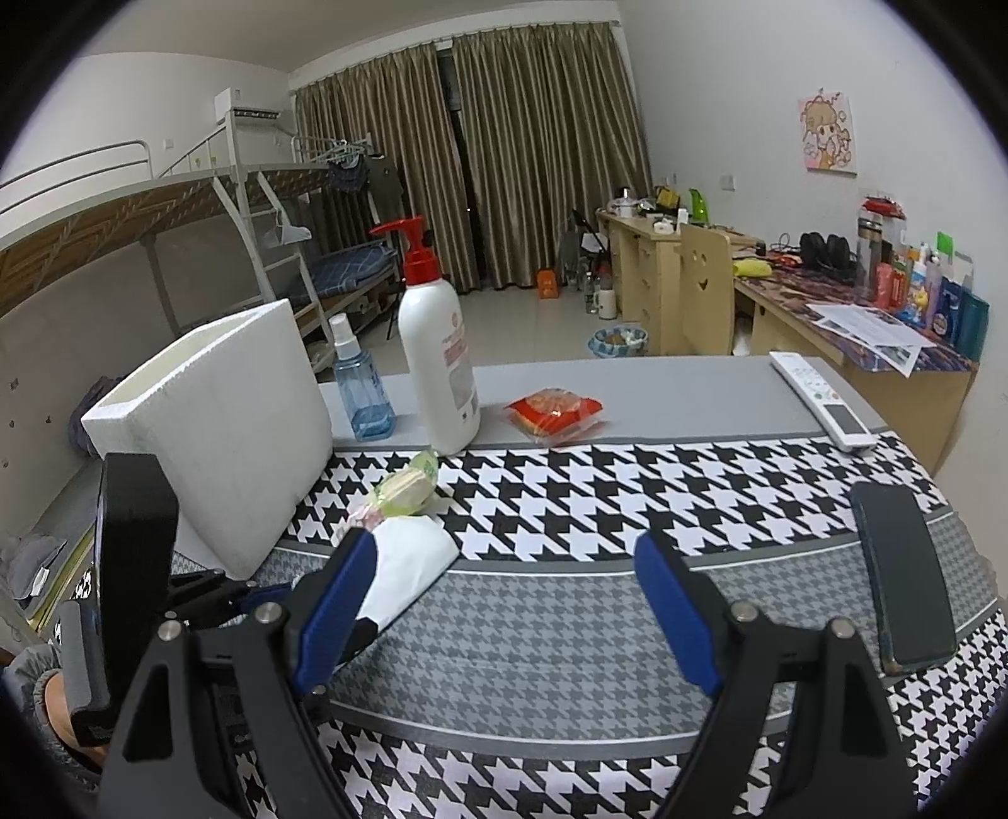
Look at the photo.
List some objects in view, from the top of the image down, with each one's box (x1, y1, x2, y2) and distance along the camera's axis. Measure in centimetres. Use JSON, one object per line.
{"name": "white pump bottle", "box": [372, 217, 480, 455], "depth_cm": 27.9}
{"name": "wooden chair", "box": [680, 226, 735, 355], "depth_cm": 94.4}
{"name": "white foam box", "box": [83, 301, 332, 580], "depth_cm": 23.0}
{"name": "blue spray bottle", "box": [330, 313, 396, 441], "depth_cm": 36.8}
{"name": "white remote control", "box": [769, 352, 878, 452], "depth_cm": 28.7}
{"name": "red snack packet", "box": [507, 388, 603, 447], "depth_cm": 32.8}
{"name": "green plastic wrapper", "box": [334, 450, 438, 541], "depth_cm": 25.5}
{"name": "white tissue", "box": [358, 517, 459, 631], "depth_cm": 23.2}

